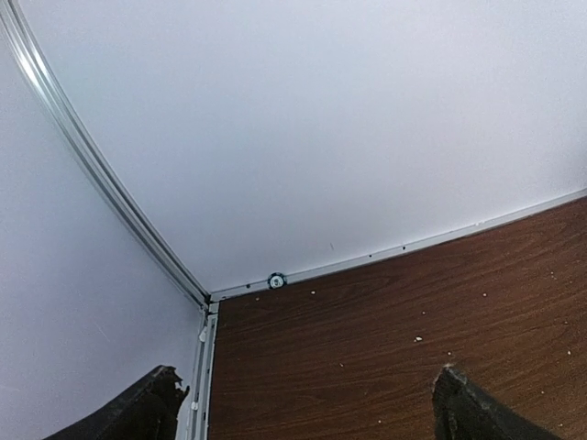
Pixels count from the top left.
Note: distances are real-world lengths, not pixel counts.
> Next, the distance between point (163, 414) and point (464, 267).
0.536 m
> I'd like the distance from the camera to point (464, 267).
0.499 m
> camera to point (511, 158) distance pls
0.470 m
